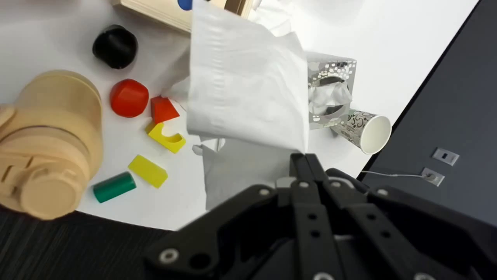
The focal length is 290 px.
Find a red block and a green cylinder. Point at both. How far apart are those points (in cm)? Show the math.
Red block: pixel (164, 112), depth ≈ 44.6 cm
Green cylinder: pixel (111, 188), depth ≈ 46.6 cm
Gap in the image plane ≈ 15.3 cm
Depth gap = 46.6 - 44.6 = 2.0 cm
Straight-line distance = sqrt(gap in the image plane^2 + depth gap^2) = sqrt(15.3^2 + 2.0^2) = 15.4 cm
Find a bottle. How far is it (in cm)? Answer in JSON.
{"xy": [51, 121], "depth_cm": 23.6}
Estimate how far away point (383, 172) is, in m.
1.766
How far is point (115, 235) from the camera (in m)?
1.344
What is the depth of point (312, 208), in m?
0.102
